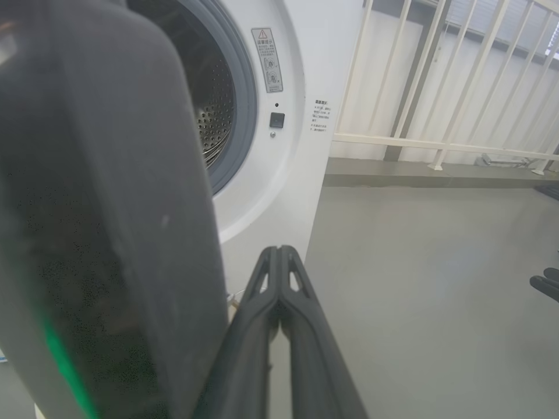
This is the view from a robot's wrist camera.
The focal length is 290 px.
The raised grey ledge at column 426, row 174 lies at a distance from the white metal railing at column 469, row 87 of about 0.48 m.
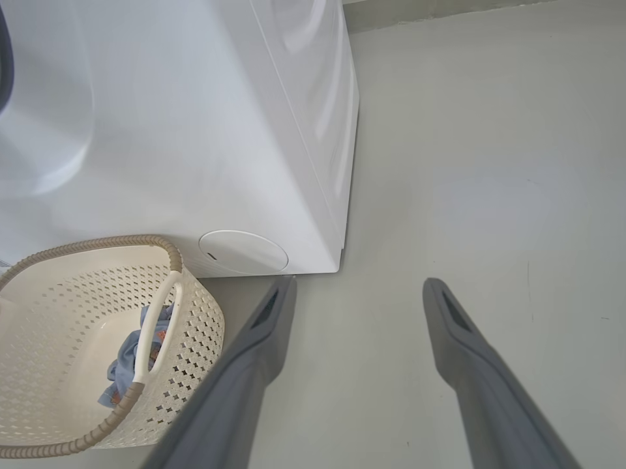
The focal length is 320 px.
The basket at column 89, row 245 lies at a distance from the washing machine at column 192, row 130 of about 0.27 m.
